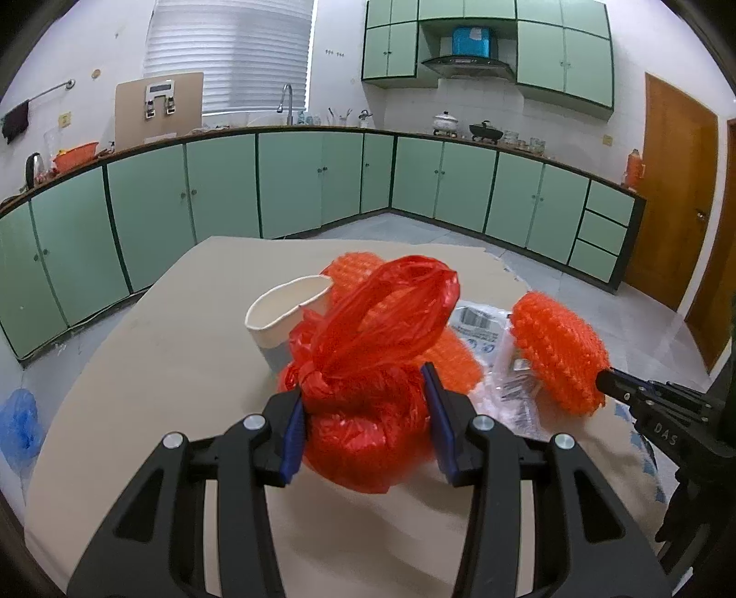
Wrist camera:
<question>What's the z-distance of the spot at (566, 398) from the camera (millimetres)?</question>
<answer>174 millimetres.</answer>
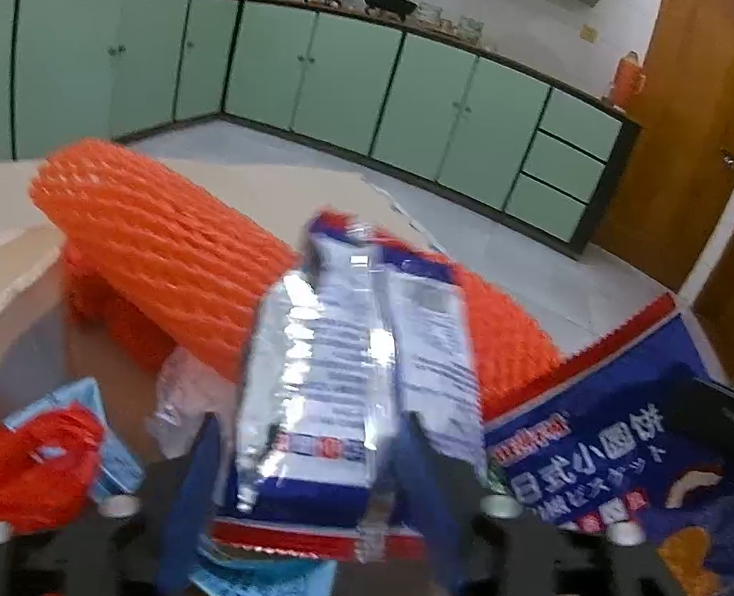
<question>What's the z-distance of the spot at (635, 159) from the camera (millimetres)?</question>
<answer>2223 millimetres.</answer>
